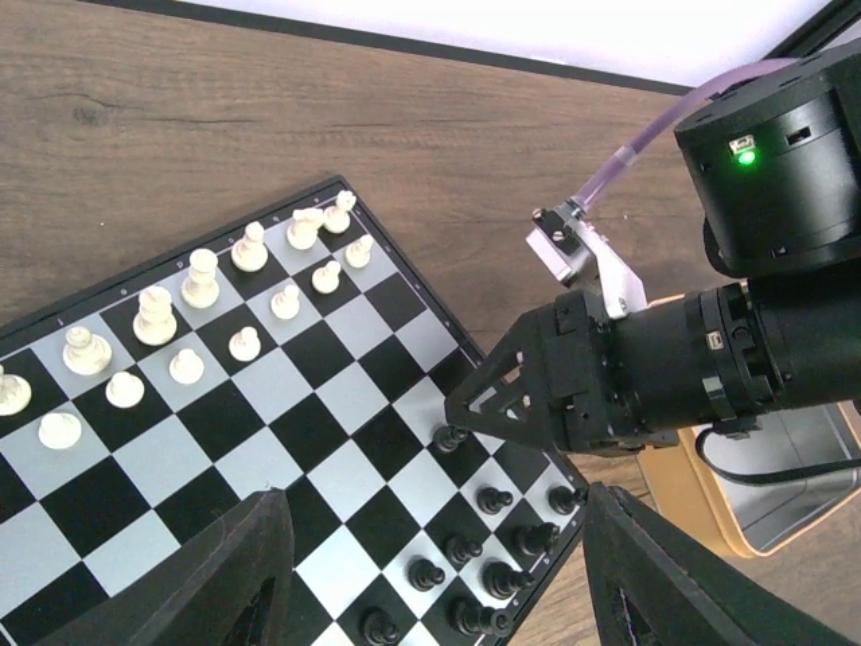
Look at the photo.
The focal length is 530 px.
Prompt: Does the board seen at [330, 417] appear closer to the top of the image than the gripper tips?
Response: Yes.

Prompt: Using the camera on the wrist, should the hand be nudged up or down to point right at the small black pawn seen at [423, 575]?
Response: Down, as the camera sees it.

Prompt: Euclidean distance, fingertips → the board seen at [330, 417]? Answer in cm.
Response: Approximately 20.5 cm.

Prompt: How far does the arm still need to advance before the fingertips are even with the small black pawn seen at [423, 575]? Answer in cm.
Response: Roughly 12.1 cm ahead of the tips.

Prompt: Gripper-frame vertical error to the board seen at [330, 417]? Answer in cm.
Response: Move the gripper 9.6 cm down.

